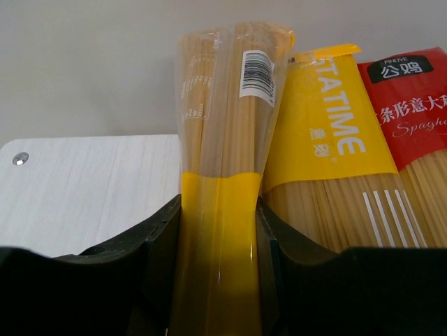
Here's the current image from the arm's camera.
Question: What's the approach-axis offset to the yellow shelved pasta pack @ (317,147) from the fingertips? No need to be exact.
Answer: 4 centimeters ahead.

Question: Please estimate how far the red white-lettered pack @ (412,119) lies ahead of the gripper tips along its pointing axis. No need to be exact.
Answer: About 5 centimeters along the axis.

Question: Could you work out how far sideways the hand has to go to line up with the red white-lettered pack @ (412,119)? No need to be exact.
Answer: 12 centimeters right, approximately.

Question: How should I move, left or right, to get my gripper in line with the yellow shelved pasta pack @ (317,147)?
Answer: right

